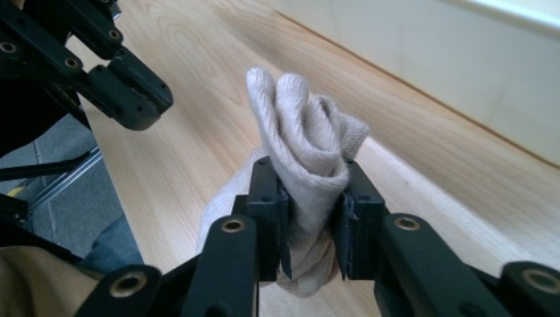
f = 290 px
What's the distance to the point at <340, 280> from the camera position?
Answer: 0.152 m
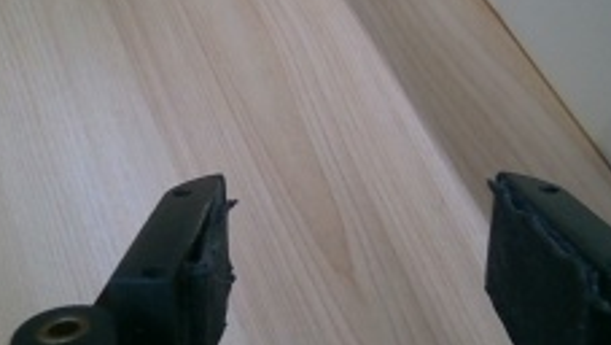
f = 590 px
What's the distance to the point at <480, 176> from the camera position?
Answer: 0.196 m
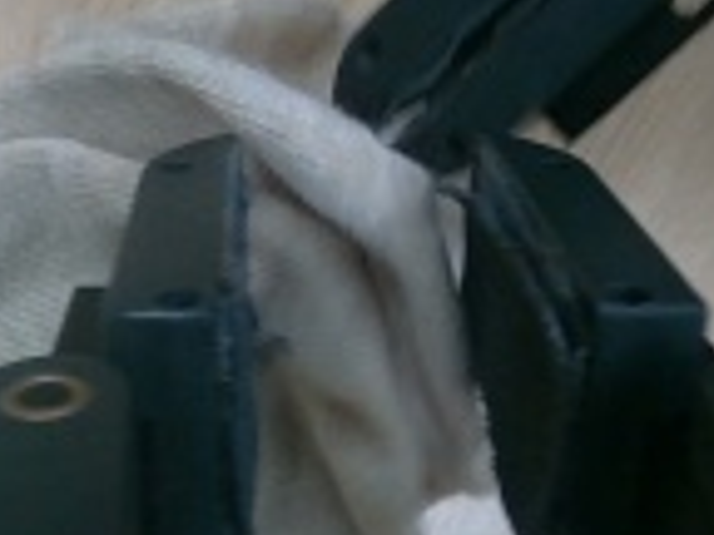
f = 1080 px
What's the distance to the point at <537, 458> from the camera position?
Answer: 0.082 m
